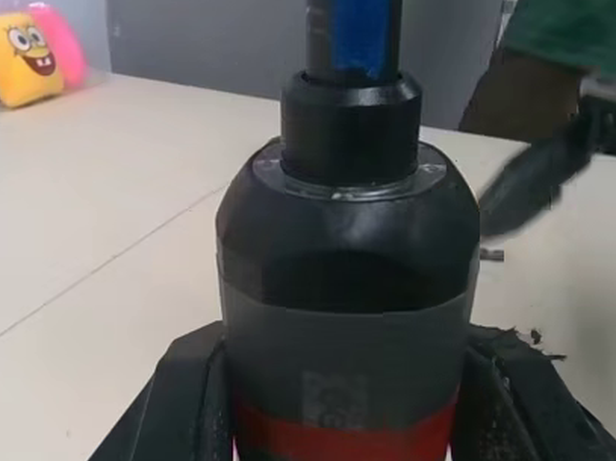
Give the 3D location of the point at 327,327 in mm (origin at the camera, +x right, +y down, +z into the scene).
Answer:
(2, 11, 68)

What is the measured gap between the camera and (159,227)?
442 millimetres

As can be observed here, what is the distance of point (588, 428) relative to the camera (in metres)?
0.065

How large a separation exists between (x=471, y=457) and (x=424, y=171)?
3.8 centimetres

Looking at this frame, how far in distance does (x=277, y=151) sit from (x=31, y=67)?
71.0cm

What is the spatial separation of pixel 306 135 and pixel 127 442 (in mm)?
41

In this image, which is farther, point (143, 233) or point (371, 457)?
point (143, 233)

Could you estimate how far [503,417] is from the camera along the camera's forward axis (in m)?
0.069

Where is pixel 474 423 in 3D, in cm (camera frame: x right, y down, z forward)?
(2.2, 2.5, 7.6)

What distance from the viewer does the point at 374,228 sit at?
6.7cm

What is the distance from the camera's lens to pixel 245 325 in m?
0.074

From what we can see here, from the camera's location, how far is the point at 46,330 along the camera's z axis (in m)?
0.325

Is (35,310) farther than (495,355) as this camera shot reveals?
Yes

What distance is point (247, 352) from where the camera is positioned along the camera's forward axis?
0.245 feet

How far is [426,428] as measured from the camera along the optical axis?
0.074 meters

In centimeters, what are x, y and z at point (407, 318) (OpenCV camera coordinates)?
(1.2, 1.0, 6.8)

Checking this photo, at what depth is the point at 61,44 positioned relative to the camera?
2.470 feet

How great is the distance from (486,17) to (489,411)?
98.2cm

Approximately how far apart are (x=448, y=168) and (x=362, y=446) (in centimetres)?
3.7

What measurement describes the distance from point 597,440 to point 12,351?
309 mm

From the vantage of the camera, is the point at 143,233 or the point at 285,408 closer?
the point at 285,408
